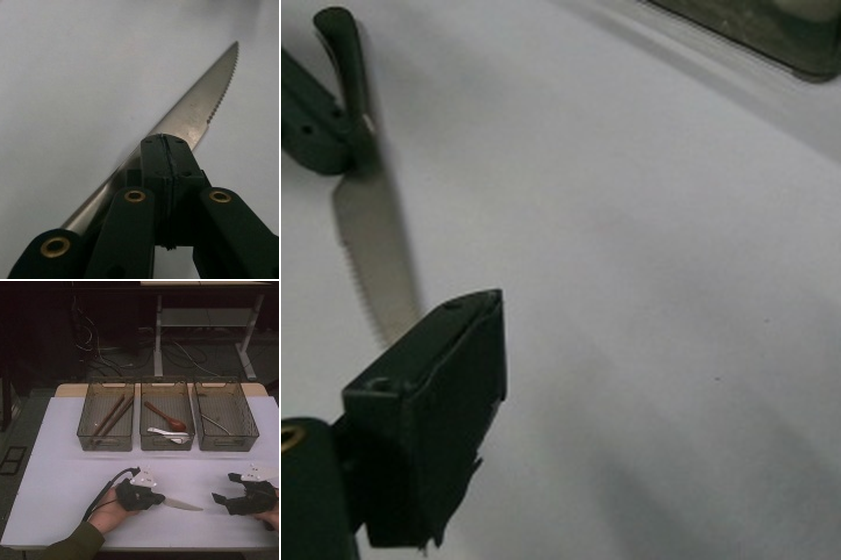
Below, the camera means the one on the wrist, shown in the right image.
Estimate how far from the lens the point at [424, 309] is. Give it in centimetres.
~15.7 centimetres
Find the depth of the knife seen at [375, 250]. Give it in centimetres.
~17.5 centimetres
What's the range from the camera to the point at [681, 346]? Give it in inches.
~5.2 inches
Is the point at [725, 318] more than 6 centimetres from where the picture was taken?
yes
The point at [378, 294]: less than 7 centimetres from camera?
no
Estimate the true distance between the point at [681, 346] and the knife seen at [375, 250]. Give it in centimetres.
~10.4 centimetres
